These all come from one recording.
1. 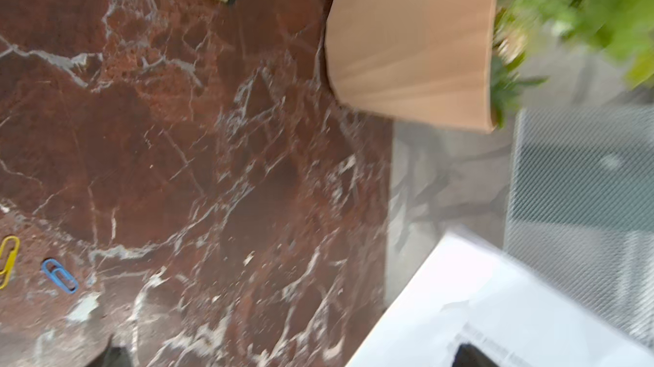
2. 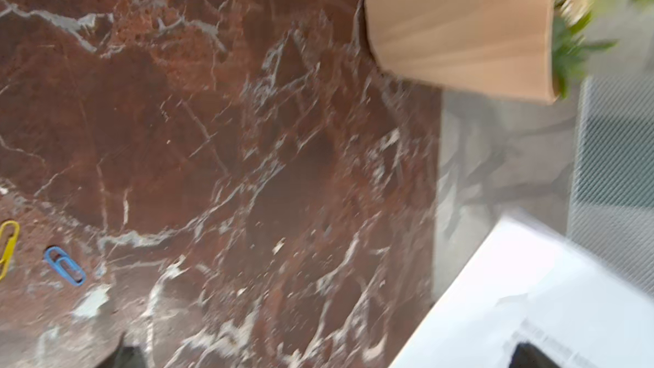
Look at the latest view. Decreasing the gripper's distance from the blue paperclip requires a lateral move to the left.
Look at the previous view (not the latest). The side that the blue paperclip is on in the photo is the left.
